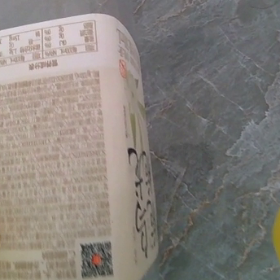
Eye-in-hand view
**Is the robot's tool lined up with the white-label bottle located at (67, 175), allowing 4 cm of error?**
yes

**what is distance of the white-label bottle located at (67, 175) to the camera**
9.0 cm

